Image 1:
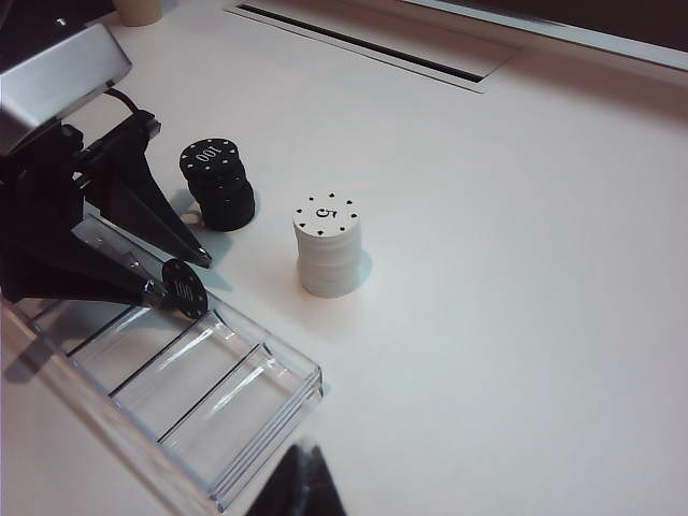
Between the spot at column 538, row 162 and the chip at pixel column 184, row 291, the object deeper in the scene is the spot at column 538, row 162.
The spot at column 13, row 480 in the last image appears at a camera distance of 23.7 cm.
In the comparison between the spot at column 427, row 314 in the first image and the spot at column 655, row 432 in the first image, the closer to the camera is the spot at column 655, row 432 in the first image.
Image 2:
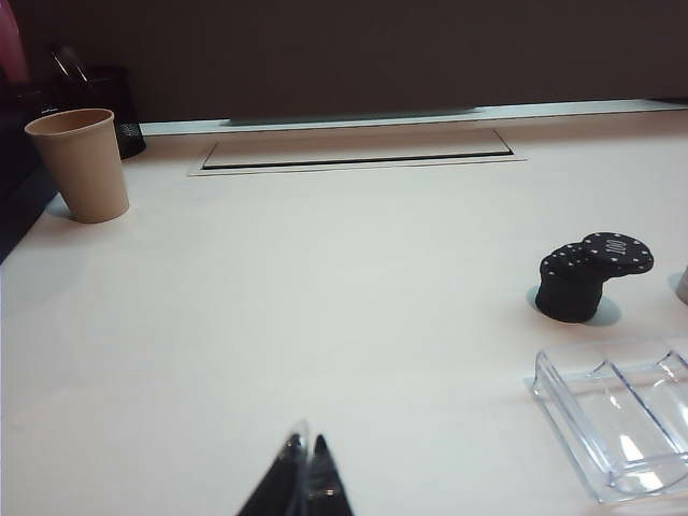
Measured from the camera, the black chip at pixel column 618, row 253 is 29.8 cm away.
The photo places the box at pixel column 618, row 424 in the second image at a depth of 25.7 cm.
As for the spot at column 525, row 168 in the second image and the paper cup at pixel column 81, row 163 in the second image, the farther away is the spot at column 525, row 168 in the second image.
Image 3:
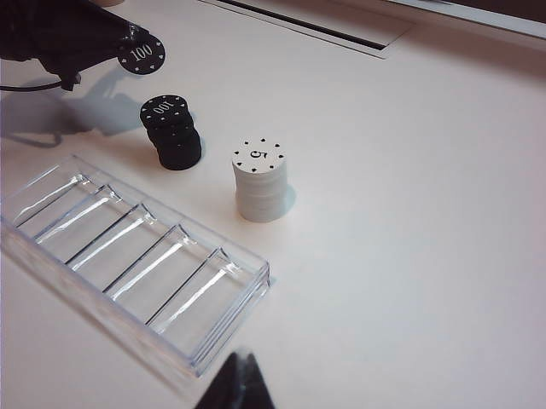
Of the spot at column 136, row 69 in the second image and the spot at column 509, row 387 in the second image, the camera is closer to the spot at column 509, row 387 in the second image.
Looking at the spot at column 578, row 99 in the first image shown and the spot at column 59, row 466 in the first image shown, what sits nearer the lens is the spot at column 59, row 466 in the first image shown.
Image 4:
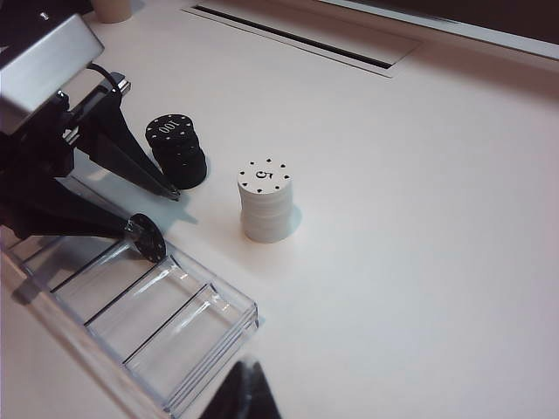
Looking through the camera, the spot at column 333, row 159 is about 37.7 cm away.
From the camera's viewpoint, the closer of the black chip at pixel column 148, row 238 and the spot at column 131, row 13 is the black chip at pixel column 148, row 238.
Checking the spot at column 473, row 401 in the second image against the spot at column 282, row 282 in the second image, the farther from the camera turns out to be the spot at column 282, row 282 in the second image.
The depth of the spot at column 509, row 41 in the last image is 52.3 cm.
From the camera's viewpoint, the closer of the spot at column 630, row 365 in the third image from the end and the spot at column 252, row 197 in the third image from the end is the spot at column 630, row 365 in the third image from the end.
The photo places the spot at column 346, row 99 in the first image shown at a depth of 48.6 cm.
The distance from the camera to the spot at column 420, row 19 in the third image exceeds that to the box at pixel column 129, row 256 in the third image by 24.8 cm.
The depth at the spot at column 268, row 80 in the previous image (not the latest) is 45.2 cm.
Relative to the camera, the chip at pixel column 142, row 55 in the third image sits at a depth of 32.5 cm.
